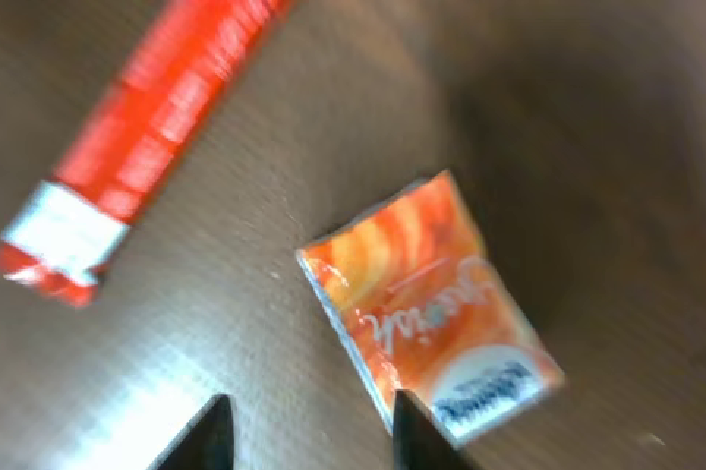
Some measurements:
**Sideways move to line up with the packet located at 437,336, please. Give it in metres. Use a full sentence.**
The arm's lateral step to align the jaws with the packet located at 437,336 is 0.036 m right.

**How far is the thin orange-red foil sachet located at 60,240 from my fingertips? Give it in metres. Use a full sentence.**
The separation between the fingertips and the thin orange-red foil sachet located at 60,240 measures 0.107 m.

**How far does the TCP still need to travel forward to reach the level of the packet located at 437,336? Give it in metres. Use a full sentence.**
Along where the gripper points, the separation between its tips and the packet located at 437,336 is 0.037 m.

